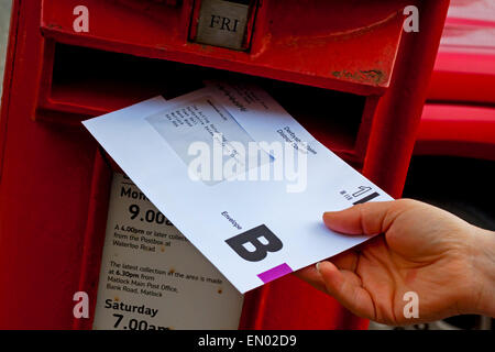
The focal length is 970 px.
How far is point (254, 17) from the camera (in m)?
0.751
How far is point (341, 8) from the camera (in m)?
0.762
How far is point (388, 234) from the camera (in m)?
0.789
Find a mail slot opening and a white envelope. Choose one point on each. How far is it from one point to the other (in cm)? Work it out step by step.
Mail slot opening: pixel (175, 79), depth ≈ 83.9 cm
White envelope: pixel (235, 177), depth ≈ 77.9 cm
Difference across the image ≈ 10.0 cm
Depth difference = 83.9 − 77.9 = 6.0 cm
Straight-line distance = √(difference across the image² + depth difference²) = √(10.0² + 6.0²) = 11.7 cm
